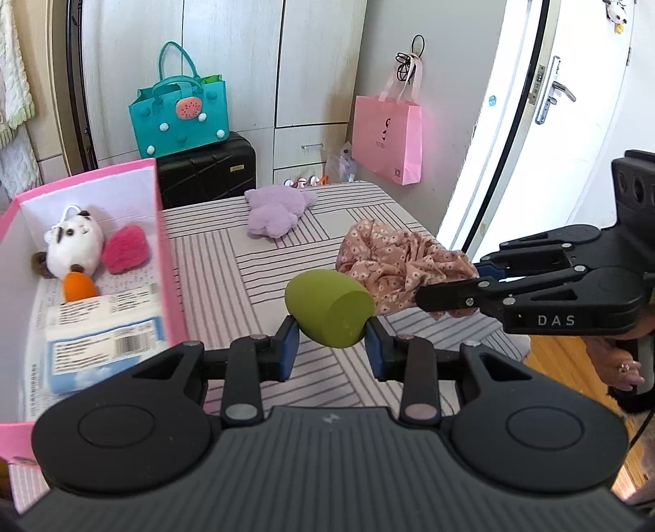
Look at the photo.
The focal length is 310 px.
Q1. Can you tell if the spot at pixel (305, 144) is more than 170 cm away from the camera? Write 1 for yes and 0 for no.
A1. 0

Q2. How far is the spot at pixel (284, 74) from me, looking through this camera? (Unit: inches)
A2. Approx. 39.7 in

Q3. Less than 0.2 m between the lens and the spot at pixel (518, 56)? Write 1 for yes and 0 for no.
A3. 0

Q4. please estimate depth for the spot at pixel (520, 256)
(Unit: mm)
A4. Approx. 190 mm

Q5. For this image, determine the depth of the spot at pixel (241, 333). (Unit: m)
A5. Approx. 0.280 m

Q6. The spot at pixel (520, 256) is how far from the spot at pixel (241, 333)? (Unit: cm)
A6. Approx. 25.2 cm

